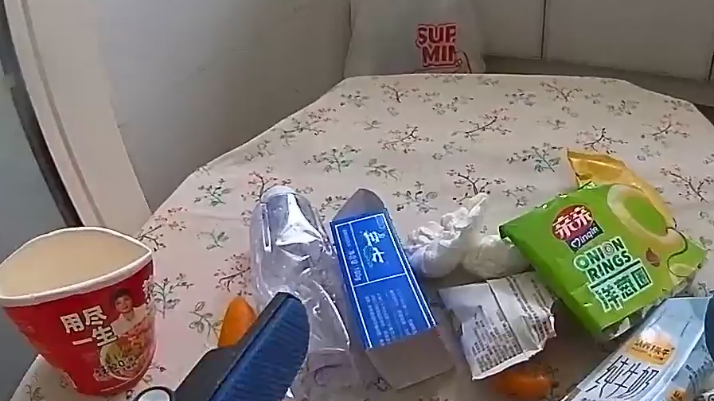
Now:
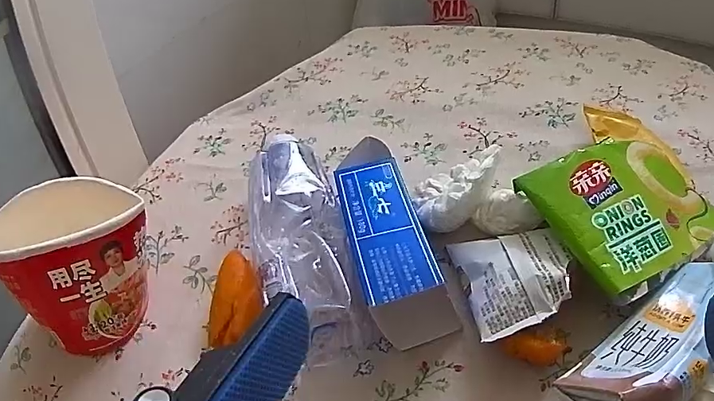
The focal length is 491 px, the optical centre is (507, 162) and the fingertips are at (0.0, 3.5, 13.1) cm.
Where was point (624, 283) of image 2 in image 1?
[606, 321]
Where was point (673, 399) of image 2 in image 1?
out of view
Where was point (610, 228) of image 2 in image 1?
[591, 270]
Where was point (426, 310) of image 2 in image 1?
[420, 351]
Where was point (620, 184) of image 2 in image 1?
[601, 227]
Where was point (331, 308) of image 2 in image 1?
[331, 350]
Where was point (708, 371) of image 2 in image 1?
[686, 400]
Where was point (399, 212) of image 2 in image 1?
[392, 260]
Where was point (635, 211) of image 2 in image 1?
[615, 252]
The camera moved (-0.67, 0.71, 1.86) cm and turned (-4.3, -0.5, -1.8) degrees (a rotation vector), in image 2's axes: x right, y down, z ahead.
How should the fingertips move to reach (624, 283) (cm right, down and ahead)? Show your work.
Match in image 1: (606, 321)
Lens distortion: small
Corrected for the turn = (606, 321) rotated by (4.3, 0.5, 1.8) degrees = (604, 284)
Parallax in x = 604 - 624 = -20 px
Pixels from centre = 604 - 507 = 97 px
Depth = (focal length × move right - pixels from centre × move ahead) / parallax = (491 × (-0.67) - 97 × 1.86) / (-20) = (-328.97 - 180.42) / (-20) = -509.39 / (-20) = 25.5 cm
Right of the camera ≈ 6.3 cm
Down from the camera ≈ 6.6 cm
Offset = (right, down, depth) - fingertips = (6.3, 6.6, 25.5) - (0.0, 3.5, 13.1) = (6.3, 3.1, 12.4) cm
If I closed now, would that point be between the fingertips? no
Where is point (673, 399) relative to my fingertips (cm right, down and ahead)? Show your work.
Match in image 1: out of view, so can't triangulate
Depth by eye ≈ 19.6 cm
Right of the camera ≈ 7.6 cm
Down from the camera ≈ 10.8 cm
Offset = (right, down, depth) - fingertips = (7.6, 10.8, 19.6) - (0.0, 3.5, 13.1) = (7.6, 7.3, 6.5) cm
If I closed now, would that point be between the fingertips? no
